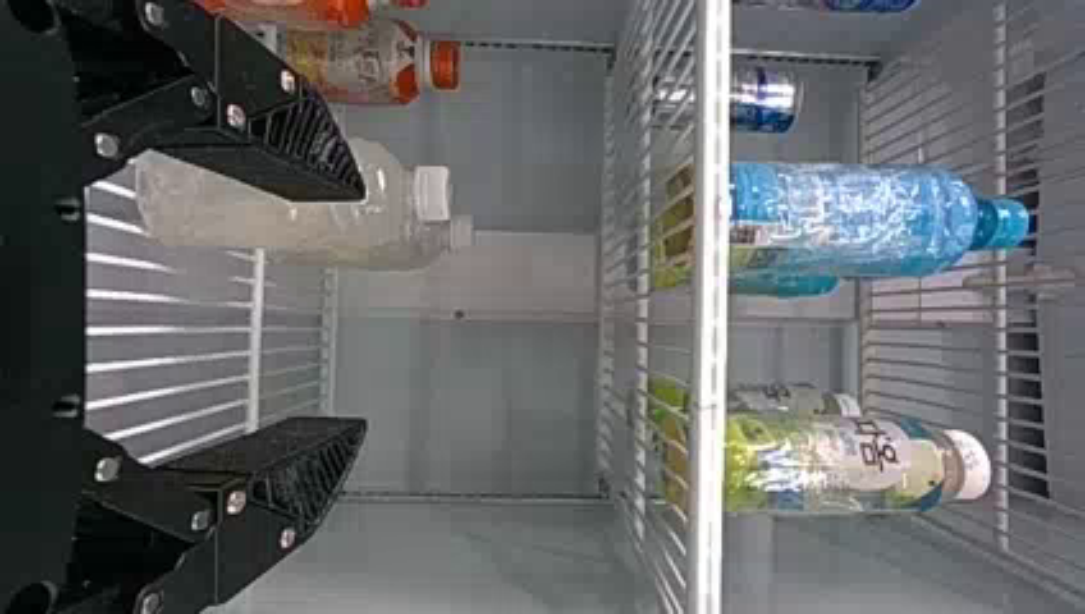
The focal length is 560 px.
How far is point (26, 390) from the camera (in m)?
0.08
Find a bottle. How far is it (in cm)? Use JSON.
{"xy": [812, 466], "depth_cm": 30.0}
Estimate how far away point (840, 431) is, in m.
0.31
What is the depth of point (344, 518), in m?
0.49
